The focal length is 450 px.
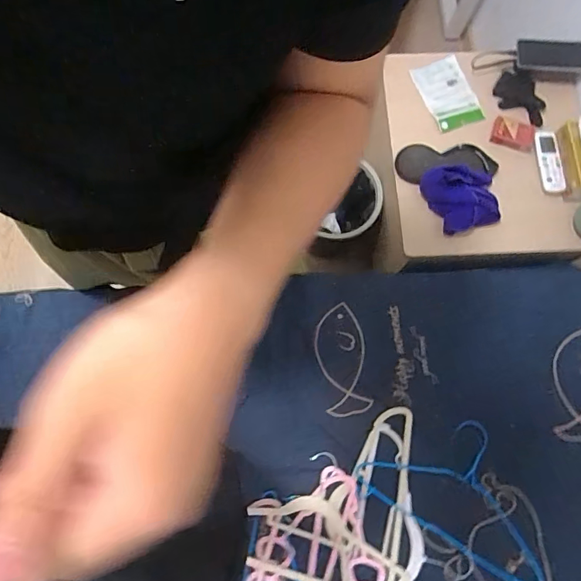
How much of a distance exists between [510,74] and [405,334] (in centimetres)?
56.9

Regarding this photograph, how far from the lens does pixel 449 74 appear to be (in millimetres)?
914

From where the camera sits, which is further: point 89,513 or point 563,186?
point 563,186

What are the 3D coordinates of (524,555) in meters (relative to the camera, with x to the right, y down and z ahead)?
(0.400, 0.452, 0.761)

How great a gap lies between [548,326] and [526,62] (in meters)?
0.544

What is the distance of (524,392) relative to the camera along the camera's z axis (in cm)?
85.6

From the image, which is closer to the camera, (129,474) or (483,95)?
(129,474)

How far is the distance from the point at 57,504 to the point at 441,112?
0.961m

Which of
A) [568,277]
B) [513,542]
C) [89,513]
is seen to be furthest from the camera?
[568,277]

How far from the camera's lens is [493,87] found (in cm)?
89.3

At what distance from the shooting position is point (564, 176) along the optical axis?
82.9 centimetres

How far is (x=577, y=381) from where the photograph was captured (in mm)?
828

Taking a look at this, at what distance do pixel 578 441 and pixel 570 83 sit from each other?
0.655 metres

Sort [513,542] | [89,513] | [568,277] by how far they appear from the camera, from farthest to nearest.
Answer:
[568,277], [513,542], [89,513]

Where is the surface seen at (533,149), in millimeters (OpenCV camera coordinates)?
(463, -269, 851)

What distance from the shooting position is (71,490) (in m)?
0.158

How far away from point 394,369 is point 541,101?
0.590 meters

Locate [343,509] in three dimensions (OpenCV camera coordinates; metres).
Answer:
(0.093, 0.390, 0.794)

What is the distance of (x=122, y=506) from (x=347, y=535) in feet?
2.370

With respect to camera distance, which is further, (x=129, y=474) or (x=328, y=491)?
(x=328, y=491)

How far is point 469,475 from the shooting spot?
31.60 inches

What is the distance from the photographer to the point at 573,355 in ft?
2.747

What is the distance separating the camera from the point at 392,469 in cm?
80.9
